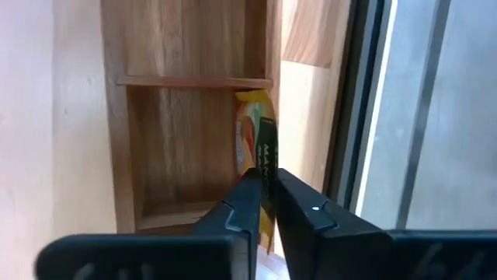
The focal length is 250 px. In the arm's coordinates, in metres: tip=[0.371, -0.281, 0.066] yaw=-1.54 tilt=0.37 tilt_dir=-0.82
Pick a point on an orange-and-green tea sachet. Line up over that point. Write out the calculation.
Orange-and-green tea sachet: at (256, 136)
Where the gripper would land: (236, 154)
Offset right in the image ≈ -0.007 m (measured in the arm's xy plane; from this camera angle, the point appears right of the landing spot)
Offset up in the image ≈ 0.020 m
Image right, in the arm's axes = (cos(yaw), sin(yaw)) = (cos(-1.54), sin(-1.54)) = (0.031, -1.000)
Image up, in the arm's axes = (-sin(yaw), cos(yaw)) = (1.000, 0.031)
Move = offset right × image right + offset up × image up = -0.007 × (0.031, -1.000) + 0.020 × (1.000, 0.031) = (0.020, 0.008) m
Target = tip + move = (0.371, -0.281) + (0.020, 0.008) = (0.391, -0.273) m
Length of the move = √(0.020² + 0.008²) = 0.022 m
Lined up before moving (within 0.02 m)? 0.022 ≥ 0.02, so no
